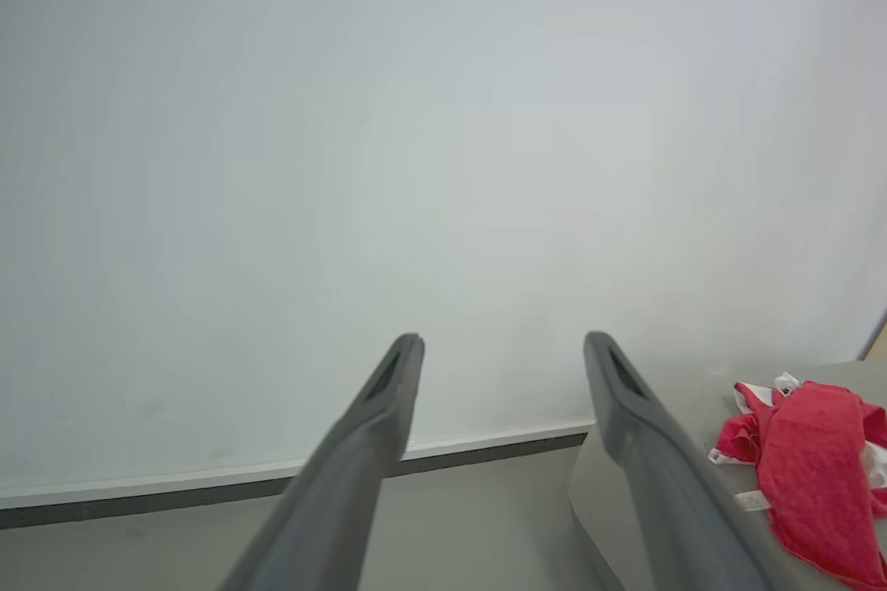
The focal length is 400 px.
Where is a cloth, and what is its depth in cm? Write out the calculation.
Location: (820, 440)
Edges: (789, 552), (849, 390)
Size in pixels = sqrt((849 - 789)^2 + (552 - 390)^2) = 173 px
Physical size: about 17.0 cm
Depth = focal length * physical size / size in pixels = 400 * 17.0 / 173 = 39.3 cm
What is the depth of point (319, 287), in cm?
53.5
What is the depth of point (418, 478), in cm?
73.2
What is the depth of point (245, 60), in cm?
40.7
